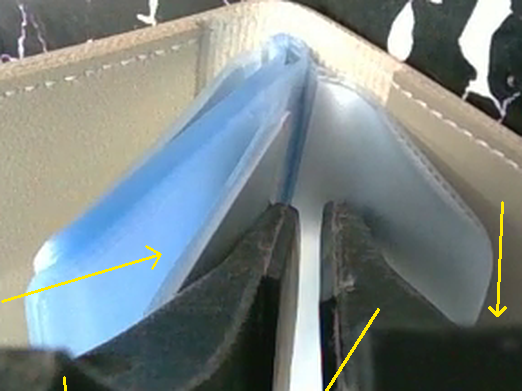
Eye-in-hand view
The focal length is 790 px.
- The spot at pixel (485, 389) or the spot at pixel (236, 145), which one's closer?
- The spot at pixel (485, 389) is in front.
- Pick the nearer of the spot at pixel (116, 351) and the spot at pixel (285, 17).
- I'd say the spot at pixel (116, 351).
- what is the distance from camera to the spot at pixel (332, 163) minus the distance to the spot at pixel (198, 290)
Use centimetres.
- 4.2 centimetres behind.
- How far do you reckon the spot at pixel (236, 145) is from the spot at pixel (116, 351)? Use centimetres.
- Roughly 5.4 centimetres.
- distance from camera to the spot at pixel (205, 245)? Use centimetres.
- That's 11.4 centimetres.
